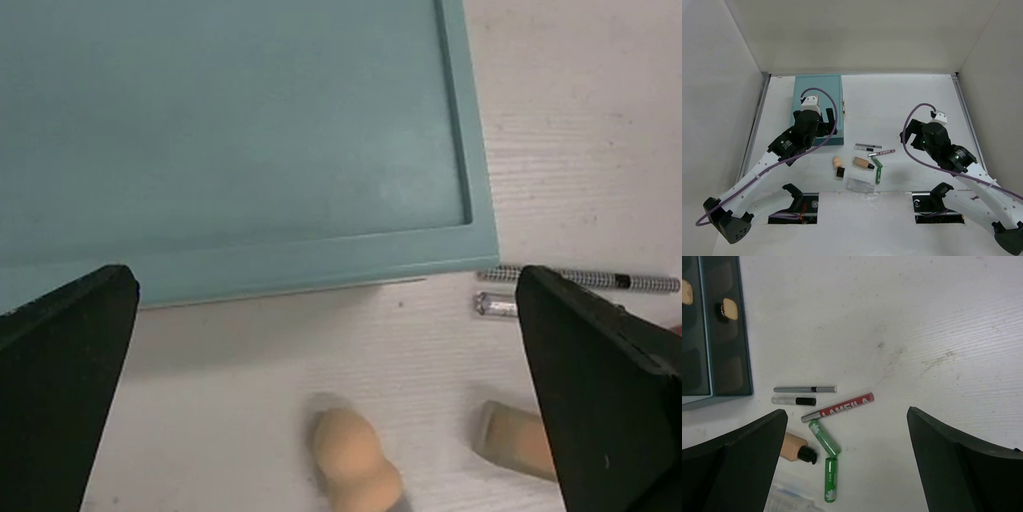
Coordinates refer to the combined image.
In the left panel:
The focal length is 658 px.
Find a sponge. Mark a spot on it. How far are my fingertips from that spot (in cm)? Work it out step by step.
Where the fingertips would meet: pixel (335, 281), depth ≈ 14.9 cm
Sponge: pixel (358, 464), depth ≈ 33.2 cm
Ahead = object depth − fingertip depth = 33.2 − 14.9 = 18.3 cm
Right of the fingertips ≈ 0.4 cm
Down from the fingertips ≈ 11.3 cm
Total distance = √(ahead² + right² + down²) = √(18.3² + 0.4² + 11.3²) = 21.5 cm
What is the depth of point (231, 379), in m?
0.35
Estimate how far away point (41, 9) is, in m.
0.21
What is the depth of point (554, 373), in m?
0.13
